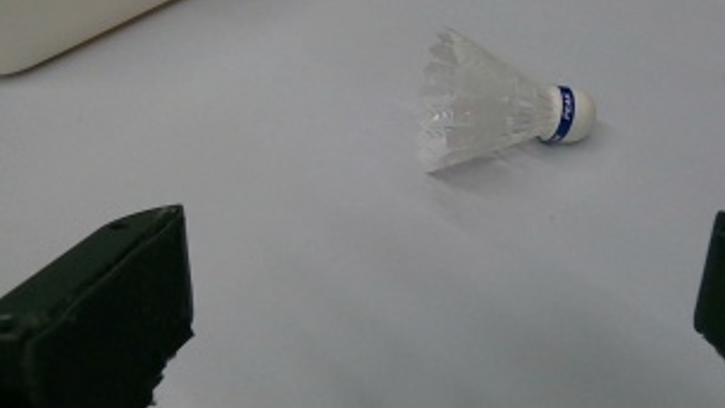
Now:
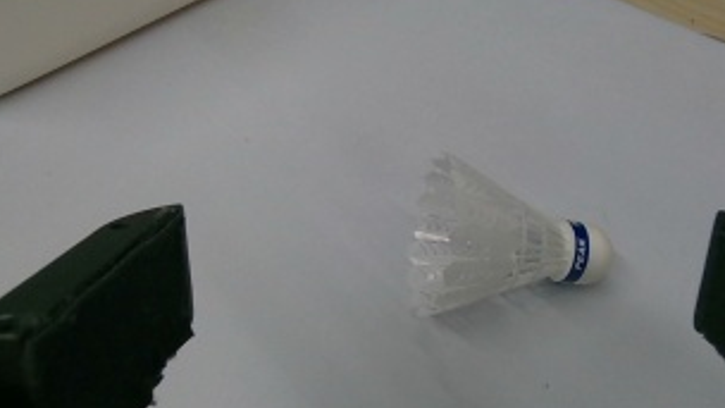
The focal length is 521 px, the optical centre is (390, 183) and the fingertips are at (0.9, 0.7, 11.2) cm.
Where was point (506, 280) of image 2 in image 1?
[501, 139]
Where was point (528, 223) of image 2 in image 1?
[520, 89]
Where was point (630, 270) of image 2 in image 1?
[616, 132]
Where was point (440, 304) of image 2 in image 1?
[443, 161]
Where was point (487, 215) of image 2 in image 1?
[482, 82]
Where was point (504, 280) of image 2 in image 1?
[499, 139]
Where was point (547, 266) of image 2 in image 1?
[537, 127]
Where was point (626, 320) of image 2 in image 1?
[615, 166]
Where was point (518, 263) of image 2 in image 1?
[512, 125]
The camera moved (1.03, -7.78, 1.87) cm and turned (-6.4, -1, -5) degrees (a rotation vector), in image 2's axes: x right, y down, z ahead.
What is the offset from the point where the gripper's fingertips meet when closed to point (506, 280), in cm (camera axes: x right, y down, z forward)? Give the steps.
Same point in image 1: (501, 139)
Lens distortion: small
Without the rotation = (501, 139) rotated by (6.4, 1, 5) degrees = (518, 90)
Disparity in y = 90 - 280 = -190 px
Pixels from centre = 90 - 183 = -93 px
Depth = (focal length · move down - pixels from centre · move ahead) / disparity = (521 · (-7.78) - (-93) · 1.87) / (-190) = (-4053.38 - (-173.91)) / (-190) = -3879.47 / (-190) = 20.4 cm
Right of the camera = (x - centre x) · depth / focal length = (506 - 390) · 20.4 / 521 = 4.5 cm
Down from the camera = (y - centre y) · depth / focal length = (280 - 183) · 20.4 / 521 = 3.8 cm
Offset = (right, down, depth) - fingertips = (4.5, 3.8, 20.4) - (0.9, 0.7, 11.2) = (3.6, 3.1, 9.2) cm
Between the fingers? no
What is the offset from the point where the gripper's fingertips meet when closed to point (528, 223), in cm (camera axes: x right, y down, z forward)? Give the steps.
Same point in image 1: (520, 89)
Lens distortion: small
Without the rotation = (520, 89) rotated by (6.4, 1, 5) degrees = (544, 40)
Disparity in y = 40 - 223 = -183 px
Pixels from centre = 40 - 183 = -143 px
Depth = (focal length · move down - pixels from centre · move ahead) / disparity = (521 · (-7.78) - (-143) · 1.87) / (-183) = (-4053.38 - (-267.41)) / (-183) = -3785.97 / (-183) = 20.7 cm
Right of the camera = (x - centre x) · depth / focal length = (528 - 390) · 20.7 / 521 = 5.5 cm
Down from the camera = (y - centre y) · depth / focal length = (223 - 183) · 20.7 / 521 = 1.6 cm
Offset = (right, down, depth) - fingertips = (5.5, 1.6, 20.7) - (0.9, 0.7, 11.2) = (4.6, 0.9, 9.5) cm
Between the fingers? no
